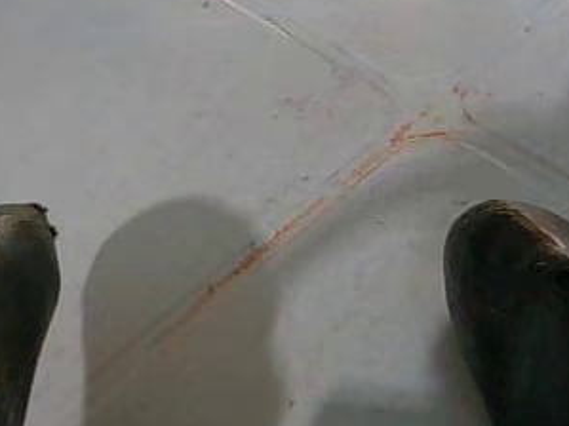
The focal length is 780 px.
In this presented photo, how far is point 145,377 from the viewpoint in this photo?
112mm

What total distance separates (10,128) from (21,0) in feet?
0.205

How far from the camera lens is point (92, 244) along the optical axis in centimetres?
13.3

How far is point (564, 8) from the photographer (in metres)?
0.161

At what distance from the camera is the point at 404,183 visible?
0.434 ft

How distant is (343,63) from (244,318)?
6.6 centimetres

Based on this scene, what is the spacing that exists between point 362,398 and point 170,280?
3.8 centimetres

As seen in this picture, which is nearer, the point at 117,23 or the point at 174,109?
the point at 174,109

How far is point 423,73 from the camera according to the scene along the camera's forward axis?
15.3 cm

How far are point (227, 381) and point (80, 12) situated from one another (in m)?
0.125

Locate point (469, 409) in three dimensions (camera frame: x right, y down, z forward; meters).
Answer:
(0.023, 0.025, 0.101)

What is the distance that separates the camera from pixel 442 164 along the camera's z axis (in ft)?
0.440

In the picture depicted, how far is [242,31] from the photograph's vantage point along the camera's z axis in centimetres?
17.6

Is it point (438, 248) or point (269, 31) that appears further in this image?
point (269, 31)

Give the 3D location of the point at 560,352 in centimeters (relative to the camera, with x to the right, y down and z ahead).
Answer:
(2.7, 1.4, 7.9)

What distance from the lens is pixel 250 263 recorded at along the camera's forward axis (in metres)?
0.125

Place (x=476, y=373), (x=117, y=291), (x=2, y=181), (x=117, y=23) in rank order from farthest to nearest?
(x=117, y=23) > (x=2, y=181) > (x=117, y=291) > (x=476, y=373)

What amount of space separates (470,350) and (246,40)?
0.096 meters

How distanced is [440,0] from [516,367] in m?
0.104

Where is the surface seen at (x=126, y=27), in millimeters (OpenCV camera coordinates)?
(-39, -46, 187)

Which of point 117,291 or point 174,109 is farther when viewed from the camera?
point 174,109

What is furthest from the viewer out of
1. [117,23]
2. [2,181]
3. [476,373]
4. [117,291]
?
[117,23]

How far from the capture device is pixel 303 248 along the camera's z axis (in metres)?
0.125
